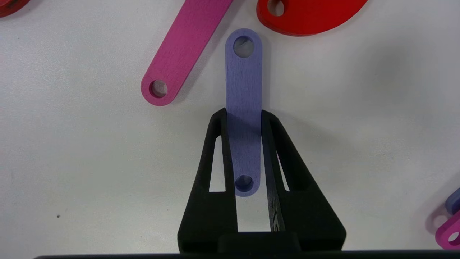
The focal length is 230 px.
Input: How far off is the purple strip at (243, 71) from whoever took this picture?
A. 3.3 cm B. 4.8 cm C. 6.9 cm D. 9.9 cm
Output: D
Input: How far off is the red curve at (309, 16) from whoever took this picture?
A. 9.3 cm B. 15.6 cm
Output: A
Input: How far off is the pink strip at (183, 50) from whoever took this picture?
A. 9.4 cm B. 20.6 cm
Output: A
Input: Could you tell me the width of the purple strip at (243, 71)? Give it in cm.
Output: 1.6 cm
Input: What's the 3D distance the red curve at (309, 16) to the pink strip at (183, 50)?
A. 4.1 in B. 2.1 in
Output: B
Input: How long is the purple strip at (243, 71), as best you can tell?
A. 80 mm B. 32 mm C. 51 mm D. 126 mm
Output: A
